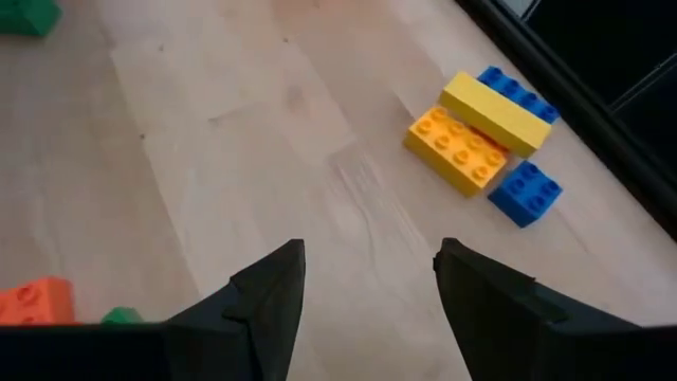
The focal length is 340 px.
**Question:** Shifting the gripper to the camera's right: is that moving closer to the green block at pixel (123, 311)?
[A] yes [B] no
**Answer:** B

**Question:** With a gradient filter shading the upper part of the frame, which of the blue block at pixel (525, 195) or the green block at pixel (123, 311) receives heavier shading?
[A] the blue block [B] the green block
**Answer:** A

**Question:** Suppose the yellow brick at pixel (518, 130) stays put and the green block at pixel (123, 311) is blown toward it. Would the green block at pixel (123, 311) drift to the right in the photo?
[A] yes [B] no
**Answer:** A

**Question:** In the camera image, which one lacks the other on its right side: the blue block at pixel (525, 195) or the orange block at pixel (36, 303)?
[A] the orange block [B] the blue block
**Answer:** B

**Question:** After the wrist spins the camera half a turn around its viewing axis, where would the orange block at pixel (36, 303) be relative to the blue block at pixel (525, 195): left or right?
[A] left [B] right
**Answer:** B

**Question:** If I poke the yellow brick at pixel (518, 130) on its right side, will it slide toward the centre of the photo?
[A] no [B] yes
**Answer:** B

